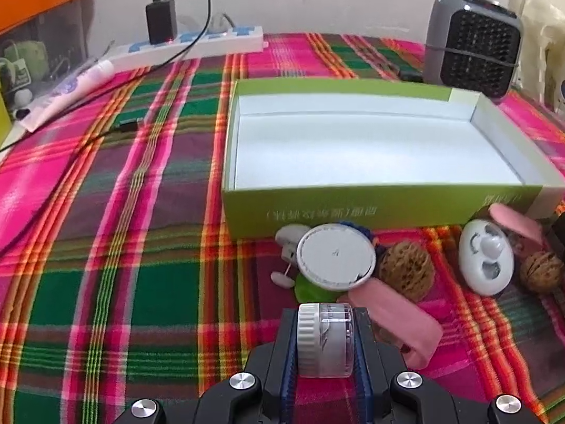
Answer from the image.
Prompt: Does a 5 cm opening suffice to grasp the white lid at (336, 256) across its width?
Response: Yes

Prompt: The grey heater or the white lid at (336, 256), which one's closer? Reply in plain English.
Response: The white lid, by the look of it.

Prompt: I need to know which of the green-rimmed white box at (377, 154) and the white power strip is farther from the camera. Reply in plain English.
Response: It's the white power strip.

